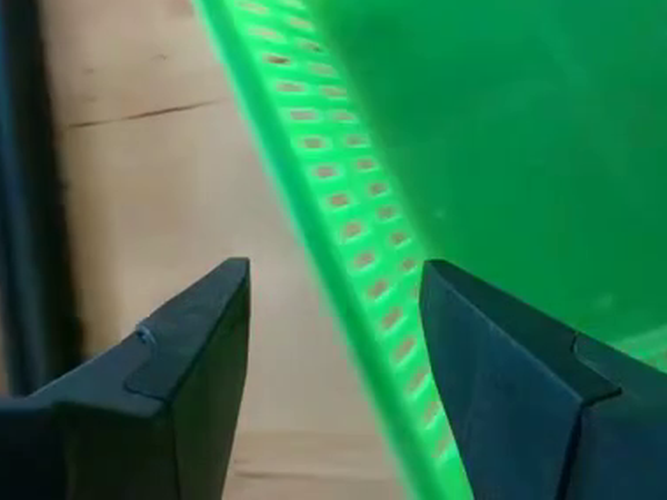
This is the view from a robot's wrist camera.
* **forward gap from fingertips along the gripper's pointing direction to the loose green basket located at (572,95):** 4.9 centimetres.
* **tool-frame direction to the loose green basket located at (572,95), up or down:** Up.
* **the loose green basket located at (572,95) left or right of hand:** Right.
